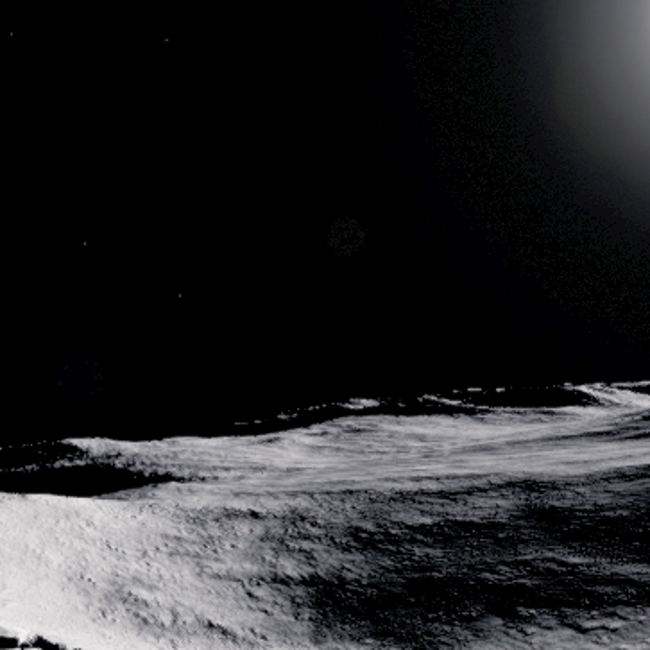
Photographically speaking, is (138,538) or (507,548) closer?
(507,548)

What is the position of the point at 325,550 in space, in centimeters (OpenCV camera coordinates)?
(-88, 2777, 7264)

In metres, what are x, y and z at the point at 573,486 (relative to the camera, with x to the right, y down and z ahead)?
(33.12, 22.34, 87.64)

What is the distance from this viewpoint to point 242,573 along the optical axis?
6494cm

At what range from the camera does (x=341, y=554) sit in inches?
2797

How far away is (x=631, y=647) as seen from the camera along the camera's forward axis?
40.1 meters

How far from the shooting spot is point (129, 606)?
52.3 meters

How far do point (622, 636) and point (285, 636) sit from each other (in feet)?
83.8

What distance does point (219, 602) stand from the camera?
56.8m

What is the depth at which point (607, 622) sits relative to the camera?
45358mm

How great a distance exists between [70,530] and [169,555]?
1357 centimetres

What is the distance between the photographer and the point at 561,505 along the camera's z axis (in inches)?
3071

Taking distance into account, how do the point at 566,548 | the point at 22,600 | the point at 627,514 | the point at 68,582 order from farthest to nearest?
1. the point at 627,514
2. the point at 566,548
3. the point at 68,582
4. the point at 22,600

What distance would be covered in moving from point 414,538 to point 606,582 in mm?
25113

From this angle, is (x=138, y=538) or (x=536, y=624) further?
(x=138, y=538)

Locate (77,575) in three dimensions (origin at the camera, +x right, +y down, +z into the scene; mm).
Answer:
(-25703, 25841, 56441)

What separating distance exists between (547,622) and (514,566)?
1344 cm

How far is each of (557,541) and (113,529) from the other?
53691 mm

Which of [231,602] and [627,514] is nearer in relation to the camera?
[231,602]

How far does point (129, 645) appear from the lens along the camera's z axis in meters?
43.7

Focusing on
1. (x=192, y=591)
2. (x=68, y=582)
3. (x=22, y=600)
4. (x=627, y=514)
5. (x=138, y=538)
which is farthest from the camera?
(x=138, y=538)

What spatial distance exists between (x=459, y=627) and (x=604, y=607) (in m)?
10.6

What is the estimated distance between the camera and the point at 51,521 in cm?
7046
